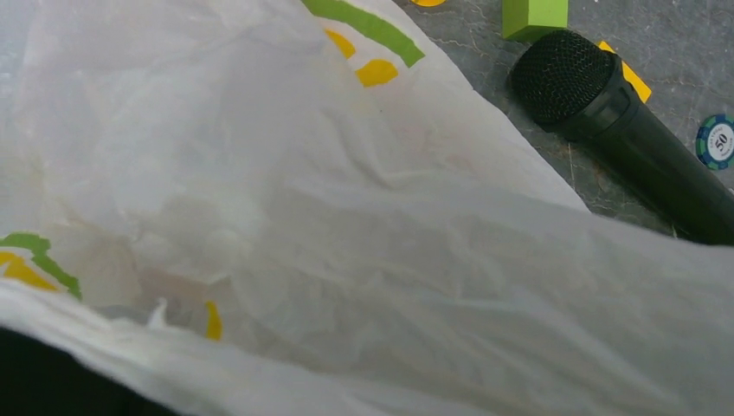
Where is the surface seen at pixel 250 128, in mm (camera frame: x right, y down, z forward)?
(-54, -38, 176)

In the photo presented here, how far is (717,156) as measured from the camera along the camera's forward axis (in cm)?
26.9

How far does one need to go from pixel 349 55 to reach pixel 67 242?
14.9 cm

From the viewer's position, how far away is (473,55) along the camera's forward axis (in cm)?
21.8

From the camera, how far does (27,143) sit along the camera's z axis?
155 mm

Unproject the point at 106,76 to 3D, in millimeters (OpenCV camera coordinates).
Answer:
(-114, -58, 163)

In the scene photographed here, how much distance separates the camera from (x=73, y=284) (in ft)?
0.481

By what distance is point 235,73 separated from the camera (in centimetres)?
17.5

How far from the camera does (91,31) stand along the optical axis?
0.534 ft

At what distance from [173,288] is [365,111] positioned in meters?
0.119

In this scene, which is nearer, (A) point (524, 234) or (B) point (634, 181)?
(A) point (524, 234)

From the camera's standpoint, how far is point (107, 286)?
15.1cm

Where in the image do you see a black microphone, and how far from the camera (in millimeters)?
(623, 130), 201 millimeters

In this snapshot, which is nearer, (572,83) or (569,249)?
(569,249)

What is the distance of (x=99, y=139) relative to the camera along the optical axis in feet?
0.526

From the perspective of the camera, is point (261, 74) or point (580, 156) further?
point (580, 156)

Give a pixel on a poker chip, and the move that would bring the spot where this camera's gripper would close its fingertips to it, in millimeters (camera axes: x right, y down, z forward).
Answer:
(716,140), offset (255, -67, 119)

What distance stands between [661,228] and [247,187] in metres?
0.284

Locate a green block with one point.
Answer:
(534,16)

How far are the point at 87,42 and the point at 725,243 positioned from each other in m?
0.384
